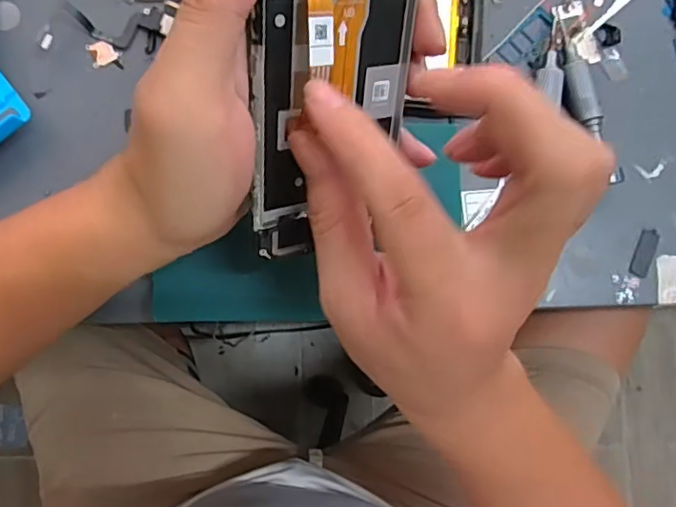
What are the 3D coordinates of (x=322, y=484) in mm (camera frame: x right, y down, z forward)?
(-17, 202, 498)

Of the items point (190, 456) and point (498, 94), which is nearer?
point (498, 94)

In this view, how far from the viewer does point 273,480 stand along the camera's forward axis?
0.491 metres

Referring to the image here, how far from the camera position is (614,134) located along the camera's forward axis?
1.157 feet

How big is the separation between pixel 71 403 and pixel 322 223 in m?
0.399

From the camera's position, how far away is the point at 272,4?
197mm

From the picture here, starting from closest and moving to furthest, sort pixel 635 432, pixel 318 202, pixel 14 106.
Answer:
1. pixel 318 202
2. pixel 14 106
3. pixel 635 432

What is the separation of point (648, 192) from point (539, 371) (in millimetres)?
250

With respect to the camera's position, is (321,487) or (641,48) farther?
(321,487)

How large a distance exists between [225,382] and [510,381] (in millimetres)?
795

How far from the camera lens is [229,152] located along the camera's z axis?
198mm

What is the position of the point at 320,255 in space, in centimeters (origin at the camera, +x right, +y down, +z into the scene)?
(-0.8, 0.1, 22.8)

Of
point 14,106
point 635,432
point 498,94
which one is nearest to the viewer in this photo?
point 498,94

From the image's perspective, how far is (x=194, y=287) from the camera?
291mm

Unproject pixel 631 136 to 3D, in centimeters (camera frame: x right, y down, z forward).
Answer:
(16.9, -6.9, 35.5)

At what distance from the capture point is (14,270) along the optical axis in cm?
21.8

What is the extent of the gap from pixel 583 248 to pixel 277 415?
75.6 centimetres

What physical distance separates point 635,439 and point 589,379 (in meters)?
0.675

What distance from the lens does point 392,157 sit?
195mm

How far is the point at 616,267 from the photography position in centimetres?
34.6

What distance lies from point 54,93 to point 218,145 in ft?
0.572

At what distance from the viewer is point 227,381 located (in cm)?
100.4

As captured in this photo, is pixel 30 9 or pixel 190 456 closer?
pixel 30 9
